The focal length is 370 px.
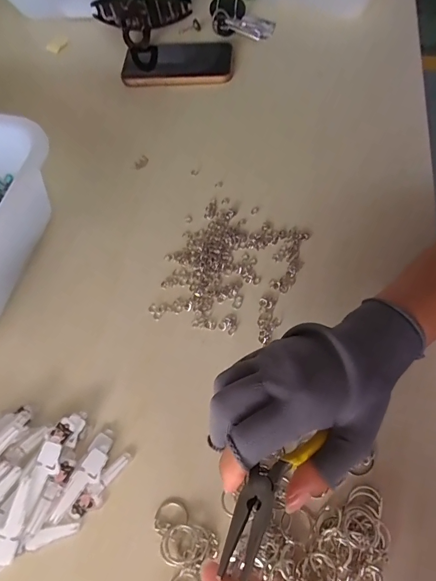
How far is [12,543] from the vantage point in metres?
0.29

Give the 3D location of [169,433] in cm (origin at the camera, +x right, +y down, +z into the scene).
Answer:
(-3.7, 12.2, 31.0)

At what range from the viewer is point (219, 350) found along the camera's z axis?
1.104 ft

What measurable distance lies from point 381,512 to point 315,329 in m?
0.15

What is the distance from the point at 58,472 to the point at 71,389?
0.229 feet

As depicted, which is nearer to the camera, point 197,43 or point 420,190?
point 420,190

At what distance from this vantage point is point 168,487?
289mm

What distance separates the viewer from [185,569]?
0.845 feet

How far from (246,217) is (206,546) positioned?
0.30 meters

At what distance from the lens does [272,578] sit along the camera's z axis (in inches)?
9.30

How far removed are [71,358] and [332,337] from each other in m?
0.25

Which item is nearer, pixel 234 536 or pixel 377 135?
pixel 234 536

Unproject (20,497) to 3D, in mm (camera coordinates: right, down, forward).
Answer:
(-148, 162, 301)

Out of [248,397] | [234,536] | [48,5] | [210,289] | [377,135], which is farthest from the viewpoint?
[48,5]

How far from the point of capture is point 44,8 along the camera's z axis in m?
0.66

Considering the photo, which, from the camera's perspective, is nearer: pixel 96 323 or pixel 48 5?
pixel 96 323

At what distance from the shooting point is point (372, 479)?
25.9 centimetres

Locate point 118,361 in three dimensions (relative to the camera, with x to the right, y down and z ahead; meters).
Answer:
(-0.085, 0.067, 0.349)

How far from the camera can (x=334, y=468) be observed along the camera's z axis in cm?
19.0

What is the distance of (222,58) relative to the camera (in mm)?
609

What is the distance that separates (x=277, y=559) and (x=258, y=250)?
0.869 ft

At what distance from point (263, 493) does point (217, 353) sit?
16.7cm

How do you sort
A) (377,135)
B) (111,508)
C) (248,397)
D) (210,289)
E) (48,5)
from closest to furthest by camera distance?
(248,397) < (111,508) < (210,289) < (377,135) < (48,5)
